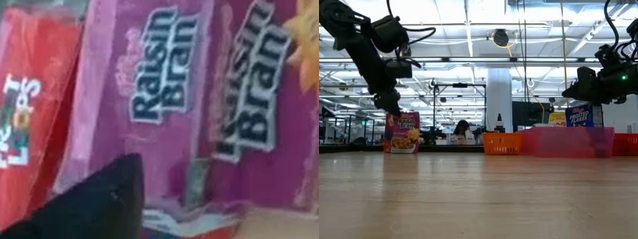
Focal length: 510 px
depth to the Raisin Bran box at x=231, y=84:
134 millimetres
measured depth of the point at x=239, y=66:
135 millimetres
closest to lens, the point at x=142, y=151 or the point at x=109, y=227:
the point at x=109, y=227
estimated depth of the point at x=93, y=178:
94 millimetres
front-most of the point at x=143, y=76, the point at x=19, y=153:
the point at x=143, y=76
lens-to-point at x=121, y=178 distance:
94 millimetres
